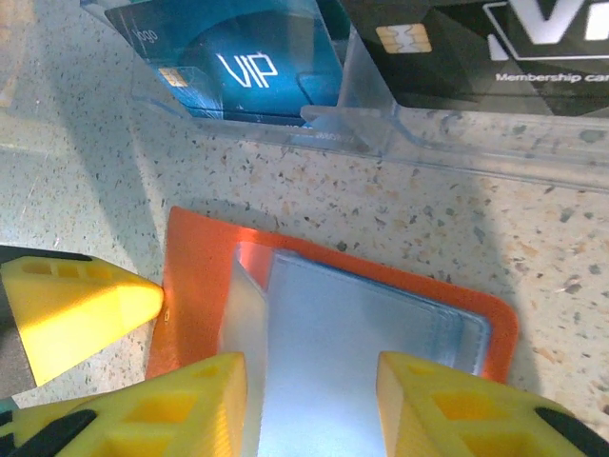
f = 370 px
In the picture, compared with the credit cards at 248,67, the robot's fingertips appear lower.
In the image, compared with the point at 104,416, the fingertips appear higher.
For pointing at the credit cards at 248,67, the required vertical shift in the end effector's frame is up.
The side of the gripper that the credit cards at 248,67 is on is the left.
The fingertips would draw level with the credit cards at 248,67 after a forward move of 0.05 m.
